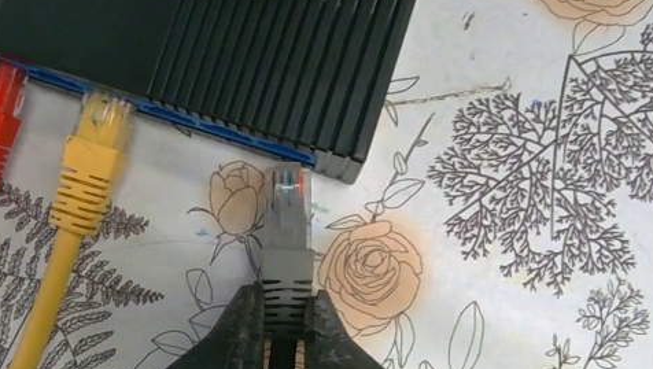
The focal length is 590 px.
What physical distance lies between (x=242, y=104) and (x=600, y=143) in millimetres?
97

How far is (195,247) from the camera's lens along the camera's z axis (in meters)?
0.152

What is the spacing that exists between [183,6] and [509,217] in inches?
3.83

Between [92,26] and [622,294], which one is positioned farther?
[622,294]

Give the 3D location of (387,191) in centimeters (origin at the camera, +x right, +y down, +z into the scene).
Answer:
(1.6, 0.2, 15.7)

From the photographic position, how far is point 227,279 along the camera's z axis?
0.151 meters

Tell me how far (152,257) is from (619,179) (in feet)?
0.412

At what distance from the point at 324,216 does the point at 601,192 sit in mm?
74

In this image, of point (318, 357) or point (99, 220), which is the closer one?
point (318, 357)

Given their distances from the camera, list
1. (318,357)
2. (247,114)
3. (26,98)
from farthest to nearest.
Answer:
1. (26,98)
2. (247,114)
3. (318,357)

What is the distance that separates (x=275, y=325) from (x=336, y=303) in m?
0.020

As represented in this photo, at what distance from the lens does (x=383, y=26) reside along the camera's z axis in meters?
0.134

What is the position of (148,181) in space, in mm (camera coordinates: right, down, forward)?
(-47, -1, 153)

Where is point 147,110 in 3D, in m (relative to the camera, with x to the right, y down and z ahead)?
(-0.044, -0.018, 0.144)

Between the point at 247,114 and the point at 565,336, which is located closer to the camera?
the point at 247,114

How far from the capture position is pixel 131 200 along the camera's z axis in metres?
0.152

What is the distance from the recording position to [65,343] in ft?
0.479

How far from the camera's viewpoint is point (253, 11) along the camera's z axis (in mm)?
134

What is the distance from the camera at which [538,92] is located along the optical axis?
164 millimetres

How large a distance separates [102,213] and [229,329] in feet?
0.196

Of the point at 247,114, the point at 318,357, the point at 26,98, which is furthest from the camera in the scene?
the point at 26,98

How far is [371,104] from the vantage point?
0.132 m

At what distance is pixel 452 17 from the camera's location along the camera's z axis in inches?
6.50
